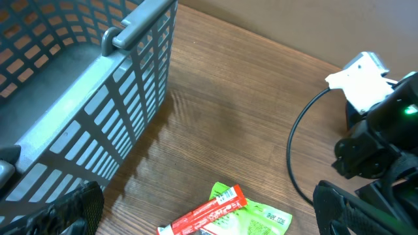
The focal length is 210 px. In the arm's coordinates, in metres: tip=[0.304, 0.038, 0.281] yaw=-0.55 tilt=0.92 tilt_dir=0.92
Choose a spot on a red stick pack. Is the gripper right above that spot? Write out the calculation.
Red stick pack: at (212, 210)
Where the gripper would land: (186, 214)
Offset right in the image ≈ 0.040 m
Offset up in the image ≈ 0.006 m
Image right, in the arm's axes = (cos(yaw), sin(yaw)) = (cos(-0.55), sin(-0.55)) = (0.853, -0.523)
Image up, in the arm's axes = (-sin(yaw), cos(yaw)) = (0.523, 0.853)
Move = offset right · image right + offset up · image up = 0.040 · (0.853, -0.523) + 0.006 · (0.523, 0.853) = (0.037, -0.016) m
Target = tip + move = (0.304, 0.038) + (0.037, -0.016) = (0.341, 0.022) m
Distance to move = √(0.037² + (-0.016)²) = 0.040 m
Lined up (within 0.02 m)? 0.040 ≥ 0.02, so no
